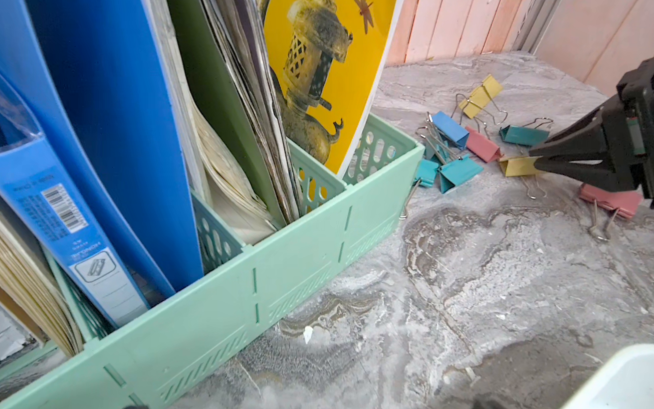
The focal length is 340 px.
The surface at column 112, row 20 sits 4.3 inches from the camera.
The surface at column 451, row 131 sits 16.5 inches from the camera.
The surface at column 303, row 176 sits 10.0 inches from the camera.
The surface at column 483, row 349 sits 9.8 inches from the camera.
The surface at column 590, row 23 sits 24.8 inches from the camera.
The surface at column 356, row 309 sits 10.2 inches from the camera.
